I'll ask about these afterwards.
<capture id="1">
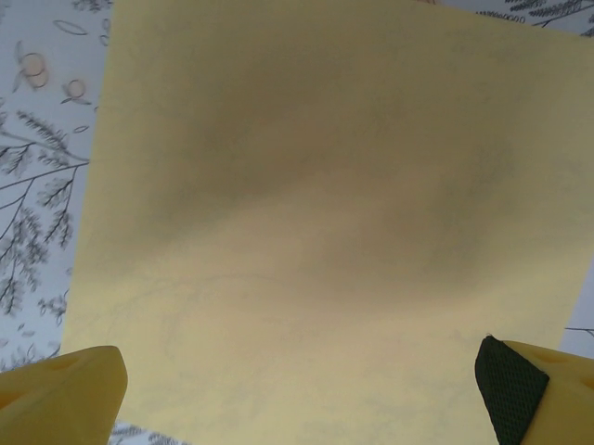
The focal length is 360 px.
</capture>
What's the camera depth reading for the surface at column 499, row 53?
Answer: 12.7 cm
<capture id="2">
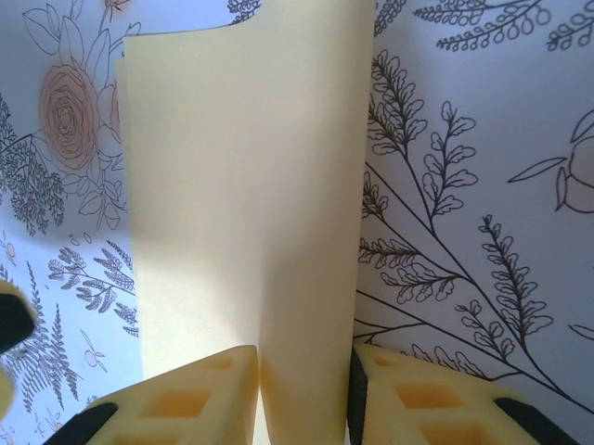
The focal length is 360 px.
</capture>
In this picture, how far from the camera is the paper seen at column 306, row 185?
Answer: 8.7 cm
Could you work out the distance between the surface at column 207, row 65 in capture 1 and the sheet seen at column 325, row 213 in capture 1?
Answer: 7.2 cm
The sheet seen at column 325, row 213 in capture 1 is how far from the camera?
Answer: 14.0 cm
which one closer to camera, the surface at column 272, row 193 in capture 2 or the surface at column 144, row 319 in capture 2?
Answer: the surface at column 272, row 193 in capture 2
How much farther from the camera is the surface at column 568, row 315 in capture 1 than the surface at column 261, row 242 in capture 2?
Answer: 3.8 cm
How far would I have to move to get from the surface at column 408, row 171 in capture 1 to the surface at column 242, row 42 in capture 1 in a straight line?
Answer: 7.9 cm
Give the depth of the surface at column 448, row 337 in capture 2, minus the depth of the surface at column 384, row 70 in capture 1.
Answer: -5.1 cm
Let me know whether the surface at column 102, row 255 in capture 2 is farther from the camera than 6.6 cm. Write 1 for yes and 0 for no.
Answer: 1
